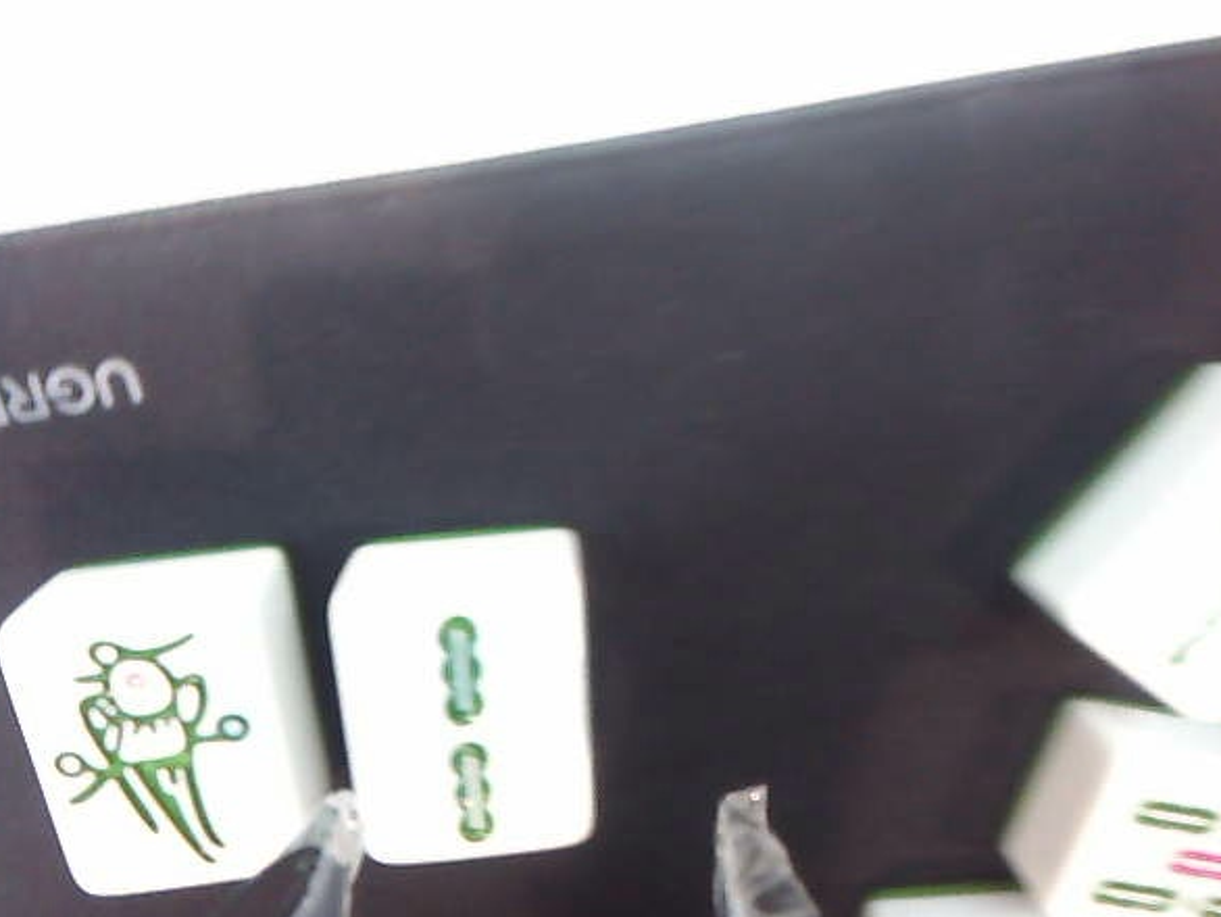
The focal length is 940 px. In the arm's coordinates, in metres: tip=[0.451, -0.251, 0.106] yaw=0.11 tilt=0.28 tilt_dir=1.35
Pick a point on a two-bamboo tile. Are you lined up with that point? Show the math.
Two-bamboo tile: pixel (463, 686)
Spot straight below the gripper: (533, 681)
Gap right in the image ≈ -0.010 m
Gap up in the image ≈ -0.001 m
Image right, in the arm's axes = (cos(yaw), sin(yaw)) = (cos(0.11), sin(0.11)) = (0.994, 0.110)
Image up, in the arm's axes = (-sin(yaw), cos(yaw)) = (-0.110, 0.994)
Move = gap right · image right + gap up · image up = -0.010 · (0.994, 0.110) + (-0.001) · (-0.110, 0.994) = (-0.010, -0.002) m
New position = tip + move = (0.451, -0.251) + (-0.010, -0.002) = (0.441, -0.253) m
Length of the move = √((-0.010)² + (-0.002)²) = 0.010 m
Lined up (within 0.02 m)? 0.010 < 0.02, so yes
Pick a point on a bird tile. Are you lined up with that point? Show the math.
Bird tile: pixel (159, 705)
Spot straight below the gripper: (533, 681)
Gap right in the image ≈ -0.050 m
Gap up in the image ≈ -0.003 m
Image right, in the arm's axes = (cos(yaw), sin(yaw)) = (cos(0.11), sin(0.11)) = (0.994, 0.110)
Image up, in the arm's axes = (-sin(yaw), cos(yaw)) = (-0.110, 0.994)
Move = gap right · image right + gap up · image up = -0.050 · (0.994, 0.110) + (-0.003) · (-0.110, 0.994) = (-0.049, -0.008) m
New position = tip + move = (0.451, -0.251) + (-0.049, -0.008) = (0.402, -0.259) m
Length of the move = √((-0.049)² + (-0.008)²) = 0.050 m
Lined up (within 0.02 m)? 0.050 ≥ 0.02, so no
